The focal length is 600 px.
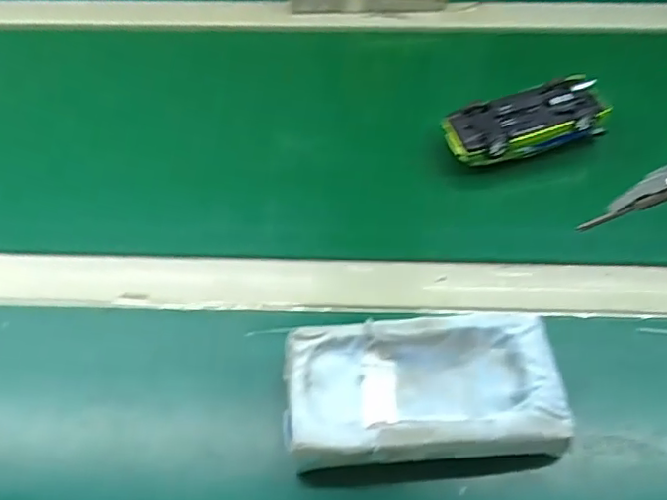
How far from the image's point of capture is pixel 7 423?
37.0 cm

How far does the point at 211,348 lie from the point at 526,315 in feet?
0.675

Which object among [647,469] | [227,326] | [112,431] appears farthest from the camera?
[227,326]

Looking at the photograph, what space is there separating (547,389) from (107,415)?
0.266 m

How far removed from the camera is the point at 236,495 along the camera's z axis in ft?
1.130

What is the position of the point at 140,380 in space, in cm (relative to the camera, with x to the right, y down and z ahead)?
(-12.3, 8.4, 39.1)

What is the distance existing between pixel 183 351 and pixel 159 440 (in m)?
0.060

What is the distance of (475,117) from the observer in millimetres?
476

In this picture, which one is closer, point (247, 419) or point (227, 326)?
point (247, 419)

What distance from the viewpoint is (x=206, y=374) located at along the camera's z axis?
391mm

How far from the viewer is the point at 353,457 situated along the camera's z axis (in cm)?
33.6

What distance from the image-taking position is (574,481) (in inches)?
13.53

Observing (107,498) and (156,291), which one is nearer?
(107,498)

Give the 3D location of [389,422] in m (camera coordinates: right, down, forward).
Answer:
(0.032, 0.097, 0.336)

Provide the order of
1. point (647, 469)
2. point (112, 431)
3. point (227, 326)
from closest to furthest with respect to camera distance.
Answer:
point (647, 469), point (112, 431), point (227, 326)

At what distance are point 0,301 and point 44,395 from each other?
93 mm

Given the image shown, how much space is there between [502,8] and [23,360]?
0.537m

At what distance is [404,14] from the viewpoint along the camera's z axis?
2.022 ft

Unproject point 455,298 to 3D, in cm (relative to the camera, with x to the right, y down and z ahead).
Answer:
(8.6, 3.5, 41.7)

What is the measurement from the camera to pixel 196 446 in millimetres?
363

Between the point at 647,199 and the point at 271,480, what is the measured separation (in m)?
0.260

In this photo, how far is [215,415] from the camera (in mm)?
372
